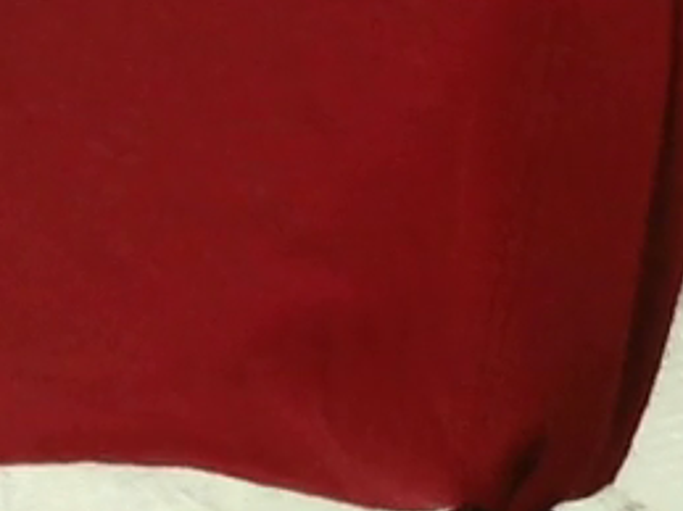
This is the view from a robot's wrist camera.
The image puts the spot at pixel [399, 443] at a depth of 221 millimeters.
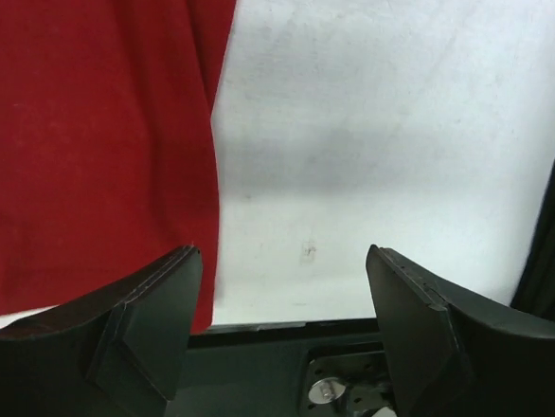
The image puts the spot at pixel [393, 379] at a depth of 117 millimeters.
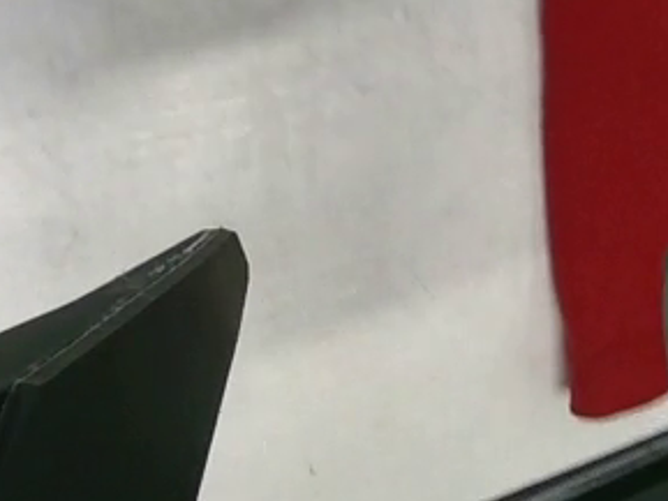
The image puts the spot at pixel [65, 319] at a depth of 110 millimeters.
